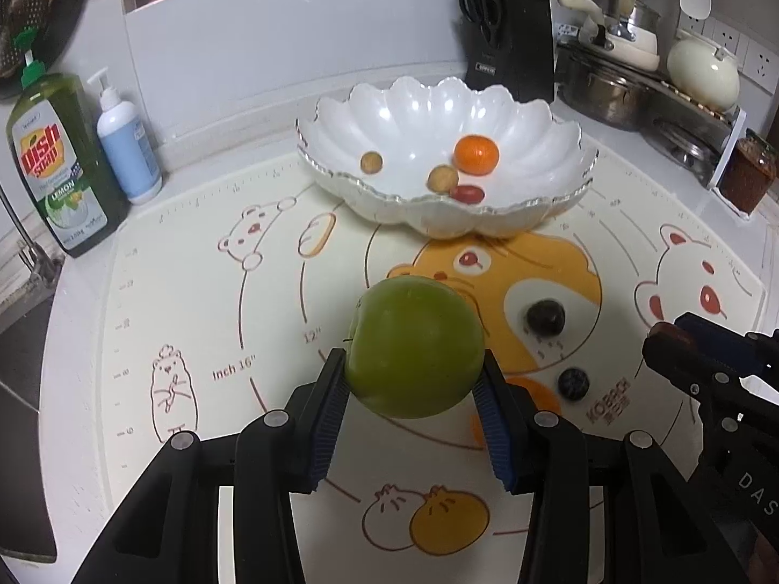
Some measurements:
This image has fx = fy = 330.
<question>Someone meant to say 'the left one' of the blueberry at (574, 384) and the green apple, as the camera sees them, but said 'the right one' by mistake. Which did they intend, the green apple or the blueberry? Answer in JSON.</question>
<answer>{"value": "the green apple"}</answer>
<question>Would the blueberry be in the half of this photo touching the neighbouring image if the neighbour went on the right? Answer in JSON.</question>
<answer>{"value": "yes"}</answer>
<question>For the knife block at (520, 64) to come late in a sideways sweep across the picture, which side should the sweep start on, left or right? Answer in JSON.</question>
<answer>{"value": "left"}</answer>
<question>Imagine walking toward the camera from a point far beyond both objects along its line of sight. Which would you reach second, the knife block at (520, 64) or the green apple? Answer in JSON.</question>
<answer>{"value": "the green apple"}</answer>
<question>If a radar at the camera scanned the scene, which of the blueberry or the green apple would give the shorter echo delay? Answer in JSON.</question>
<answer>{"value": "the green apple"}</answer>
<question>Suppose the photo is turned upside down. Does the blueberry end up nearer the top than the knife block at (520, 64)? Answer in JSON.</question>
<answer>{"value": "yes"}</answer>
